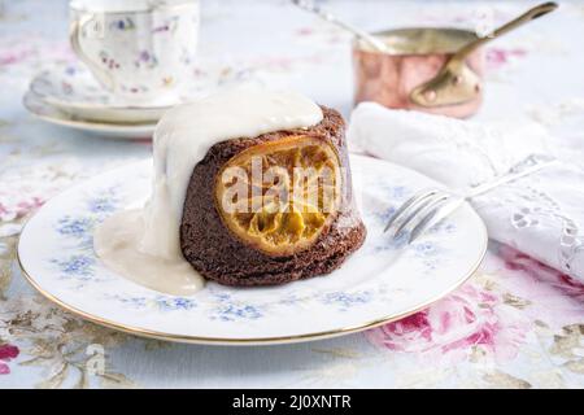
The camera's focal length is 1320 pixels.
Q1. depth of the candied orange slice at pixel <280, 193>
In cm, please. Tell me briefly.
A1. Maybe 57.0 cm.

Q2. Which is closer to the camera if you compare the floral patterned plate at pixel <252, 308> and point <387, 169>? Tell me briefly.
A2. The floral patterned plate at pixel <252, 308> is closer.

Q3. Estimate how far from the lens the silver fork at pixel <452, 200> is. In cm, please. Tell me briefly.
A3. Roughly 61.9 cm from the viewpoint.

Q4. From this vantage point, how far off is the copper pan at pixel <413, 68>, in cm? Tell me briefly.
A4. Roughly 76.4 cm.

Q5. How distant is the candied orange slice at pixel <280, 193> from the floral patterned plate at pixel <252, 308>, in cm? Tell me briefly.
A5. That's roughly 5.7 cm.

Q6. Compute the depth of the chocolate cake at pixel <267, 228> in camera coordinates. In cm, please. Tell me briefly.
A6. 57.3 cm or so.

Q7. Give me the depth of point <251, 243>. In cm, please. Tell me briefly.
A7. The camera is 57.3 cm from point <251, 243>.

